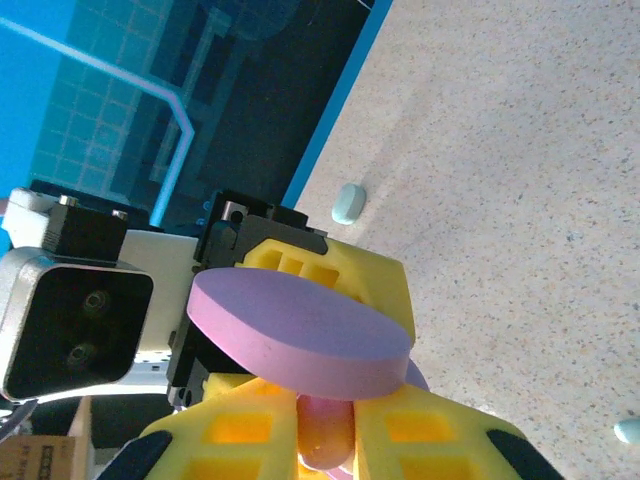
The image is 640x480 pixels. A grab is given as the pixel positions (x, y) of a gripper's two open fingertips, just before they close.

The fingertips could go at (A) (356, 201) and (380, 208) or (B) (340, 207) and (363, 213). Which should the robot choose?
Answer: B

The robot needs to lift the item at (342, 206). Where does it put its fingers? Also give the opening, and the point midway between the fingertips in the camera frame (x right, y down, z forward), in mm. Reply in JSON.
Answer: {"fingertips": [[341, 234], [362, 177]], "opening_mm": 88, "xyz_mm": [45, -56, 579]}

